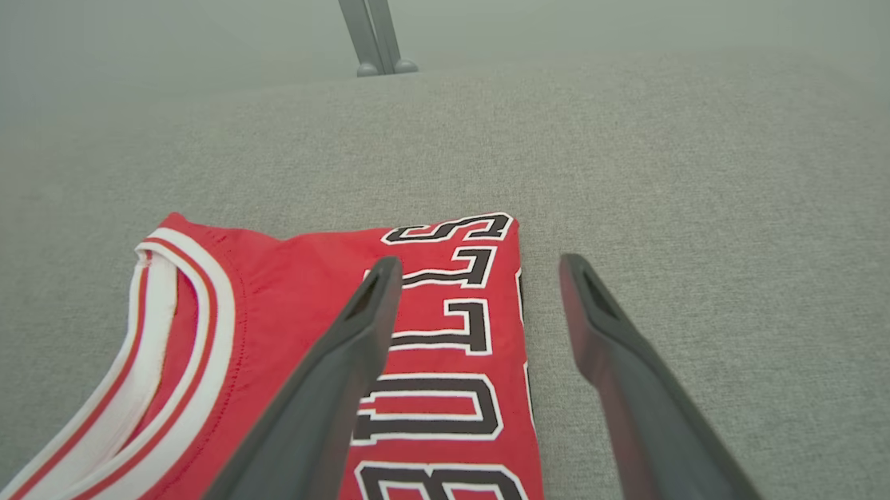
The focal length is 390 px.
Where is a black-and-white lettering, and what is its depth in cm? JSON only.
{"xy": [435, 481], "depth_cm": 14.6}
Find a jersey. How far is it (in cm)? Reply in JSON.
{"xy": [240, 293], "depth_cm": 19.8}
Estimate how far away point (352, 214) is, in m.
0.265
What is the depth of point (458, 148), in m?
0.299
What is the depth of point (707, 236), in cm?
23.1
